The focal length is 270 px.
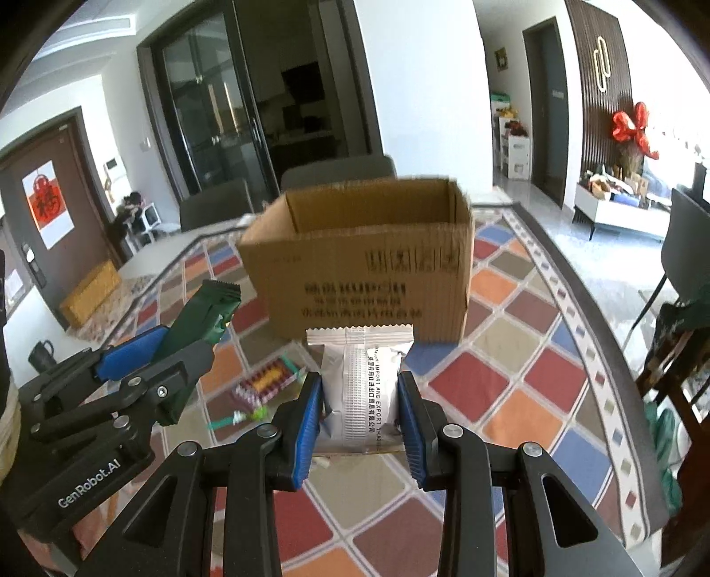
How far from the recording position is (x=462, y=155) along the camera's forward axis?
3.982ft

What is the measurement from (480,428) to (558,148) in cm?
324.2

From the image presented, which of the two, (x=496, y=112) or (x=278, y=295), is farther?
(x=496, y=112)

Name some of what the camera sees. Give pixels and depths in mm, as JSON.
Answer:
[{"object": "cardboard box", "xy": [363, 266], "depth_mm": 242}]

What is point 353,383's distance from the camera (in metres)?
0.103

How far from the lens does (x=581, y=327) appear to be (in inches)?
10.56

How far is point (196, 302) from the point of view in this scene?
14.8 cm

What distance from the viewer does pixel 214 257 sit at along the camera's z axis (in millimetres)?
616

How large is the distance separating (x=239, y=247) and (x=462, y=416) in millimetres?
273

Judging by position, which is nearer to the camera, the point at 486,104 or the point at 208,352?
the point at 208,352

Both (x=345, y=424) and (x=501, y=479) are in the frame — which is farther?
(x=345, y=424)

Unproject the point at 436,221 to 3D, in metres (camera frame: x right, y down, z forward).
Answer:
(0.103, -0.112, 0.341)

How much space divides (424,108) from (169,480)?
150.7 centimetres

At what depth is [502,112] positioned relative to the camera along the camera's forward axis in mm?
2608

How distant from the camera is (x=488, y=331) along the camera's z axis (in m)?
0.303

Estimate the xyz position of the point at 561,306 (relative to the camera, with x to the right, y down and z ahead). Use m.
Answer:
(0.279, 0.002, 0.302)

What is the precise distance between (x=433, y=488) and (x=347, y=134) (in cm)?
173.5

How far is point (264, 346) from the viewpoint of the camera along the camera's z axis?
1.145 feet
